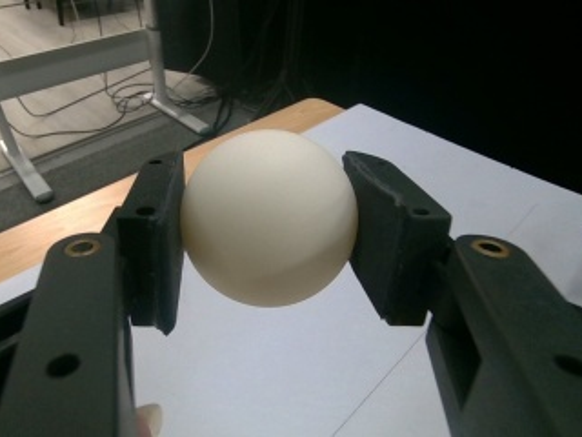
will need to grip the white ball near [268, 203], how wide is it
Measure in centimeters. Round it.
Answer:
4
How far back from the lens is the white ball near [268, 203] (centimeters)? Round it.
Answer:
10
